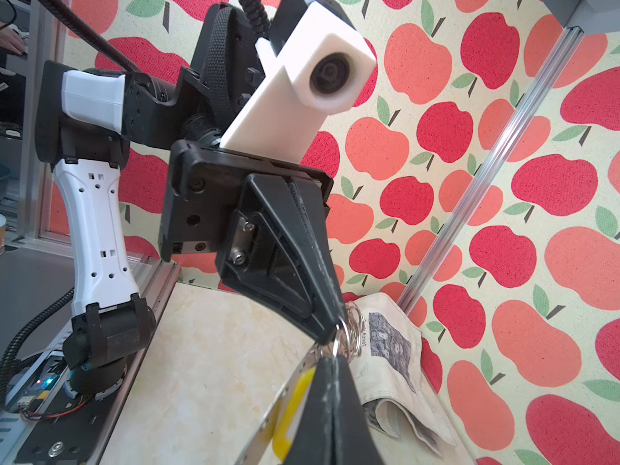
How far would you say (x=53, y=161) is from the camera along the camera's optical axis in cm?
35.7

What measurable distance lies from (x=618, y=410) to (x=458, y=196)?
1.782ft

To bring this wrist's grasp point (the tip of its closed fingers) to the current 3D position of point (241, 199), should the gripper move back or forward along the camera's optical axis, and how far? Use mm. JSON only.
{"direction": "forward", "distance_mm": 40}

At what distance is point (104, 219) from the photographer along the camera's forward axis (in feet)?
1.24

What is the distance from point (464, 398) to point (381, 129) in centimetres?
69.4

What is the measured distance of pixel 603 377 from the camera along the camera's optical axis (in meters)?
0.45

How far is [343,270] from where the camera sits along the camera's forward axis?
2.725 ft

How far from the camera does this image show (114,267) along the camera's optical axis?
38.1 cm

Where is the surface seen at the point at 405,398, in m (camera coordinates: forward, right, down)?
(0.547, 0.205, 0.327)

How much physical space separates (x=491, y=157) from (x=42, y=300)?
108.8 cm

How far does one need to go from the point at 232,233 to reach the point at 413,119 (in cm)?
65.7

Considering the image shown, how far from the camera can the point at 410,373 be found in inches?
26.91

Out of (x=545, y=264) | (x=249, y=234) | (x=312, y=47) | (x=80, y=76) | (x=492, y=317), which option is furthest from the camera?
(x=492, y=317)

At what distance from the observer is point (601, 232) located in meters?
0.49

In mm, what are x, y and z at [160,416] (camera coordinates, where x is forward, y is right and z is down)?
(432, -227, 264)

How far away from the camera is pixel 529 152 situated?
0.66 metres

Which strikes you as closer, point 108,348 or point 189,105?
point 189,105

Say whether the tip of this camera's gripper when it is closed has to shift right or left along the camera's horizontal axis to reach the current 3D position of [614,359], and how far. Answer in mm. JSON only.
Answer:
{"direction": "right", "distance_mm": 553}

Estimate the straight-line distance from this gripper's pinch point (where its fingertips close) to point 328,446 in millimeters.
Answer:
35

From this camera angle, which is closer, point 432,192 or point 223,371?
point 223,371

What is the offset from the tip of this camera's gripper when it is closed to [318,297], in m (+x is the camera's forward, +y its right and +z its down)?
(0.018, -0.003, -0.021)

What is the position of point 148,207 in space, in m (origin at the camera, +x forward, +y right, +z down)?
(0.657, -0.382, -0.059)

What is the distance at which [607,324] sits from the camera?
46.0 centimetres

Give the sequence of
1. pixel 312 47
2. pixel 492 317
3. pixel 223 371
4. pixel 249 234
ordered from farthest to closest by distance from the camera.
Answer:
pixel 492 317 > pixel 223 371 > pixel 249 234 > pixel 312 47

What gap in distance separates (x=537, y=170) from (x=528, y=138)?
0.324 ft

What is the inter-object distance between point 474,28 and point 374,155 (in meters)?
0.36

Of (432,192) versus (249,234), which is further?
(432,192)
